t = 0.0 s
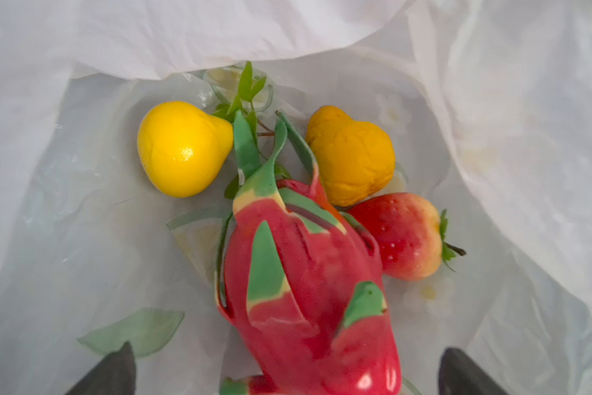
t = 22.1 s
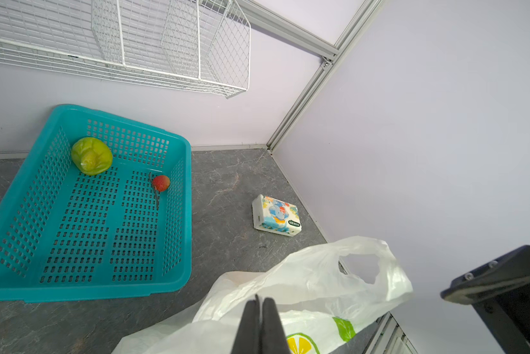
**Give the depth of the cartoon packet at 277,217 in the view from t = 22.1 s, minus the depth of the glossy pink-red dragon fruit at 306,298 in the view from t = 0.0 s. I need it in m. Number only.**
0.466

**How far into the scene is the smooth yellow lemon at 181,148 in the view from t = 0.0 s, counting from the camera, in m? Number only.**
0.224

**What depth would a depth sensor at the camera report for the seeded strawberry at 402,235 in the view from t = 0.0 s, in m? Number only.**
0.244

